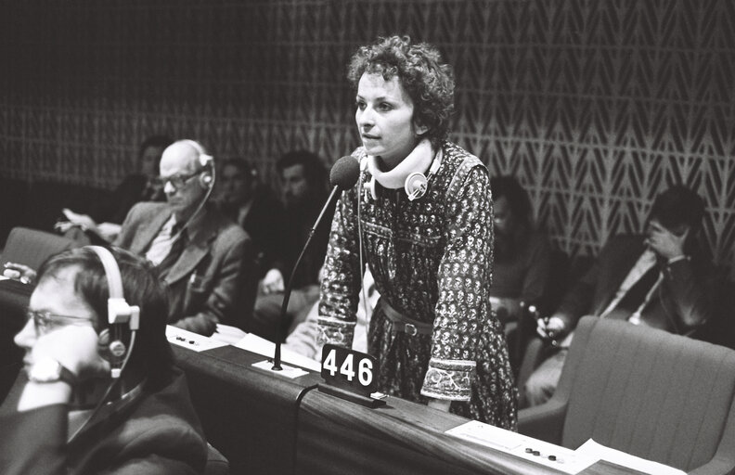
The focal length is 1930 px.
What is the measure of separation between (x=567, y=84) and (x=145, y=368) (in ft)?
22.4

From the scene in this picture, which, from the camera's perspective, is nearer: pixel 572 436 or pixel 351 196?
pixel 351 196

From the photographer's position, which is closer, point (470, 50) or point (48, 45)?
point (470, 50)

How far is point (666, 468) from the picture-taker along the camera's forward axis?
3643 mm

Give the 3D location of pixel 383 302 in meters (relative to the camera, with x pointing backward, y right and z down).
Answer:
(-5.03, 0.04, 0.17)

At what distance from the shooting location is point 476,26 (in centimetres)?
1047

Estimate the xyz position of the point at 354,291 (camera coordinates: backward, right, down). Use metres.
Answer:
(-4.95, -0.03, 0.14)

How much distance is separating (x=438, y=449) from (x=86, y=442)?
800 mm

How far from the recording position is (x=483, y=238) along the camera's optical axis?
4480mm

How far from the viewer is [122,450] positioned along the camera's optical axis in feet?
9.96

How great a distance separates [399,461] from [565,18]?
6235 millimetres

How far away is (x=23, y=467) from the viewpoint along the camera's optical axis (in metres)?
2.95

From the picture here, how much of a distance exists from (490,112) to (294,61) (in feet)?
7.48

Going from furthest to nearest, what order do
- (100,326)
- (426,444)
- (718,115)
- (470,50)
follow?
1. (470,50)
2. (718,115)
3. (426,444)
4. (100,326)

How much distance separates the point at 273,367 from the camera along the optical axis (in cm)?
437

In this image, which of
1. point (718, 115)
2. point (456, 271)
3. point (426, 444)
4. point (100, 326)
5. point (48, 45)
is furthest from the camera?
point (48, 45)

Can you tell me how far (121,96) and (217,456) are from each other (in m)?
11.0

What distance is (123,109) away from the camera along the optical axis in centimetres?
1436

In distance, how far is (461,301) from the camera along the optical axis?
4.39m

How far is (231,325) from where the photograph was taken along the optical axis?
7570 mm

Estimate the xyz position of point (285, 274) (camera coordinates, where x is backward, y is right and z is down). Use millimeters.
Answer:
(-10219, -434, 194)

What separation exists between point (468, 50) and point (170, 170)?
322 centimetres

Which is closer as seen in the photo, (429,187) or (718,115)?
(429,187)
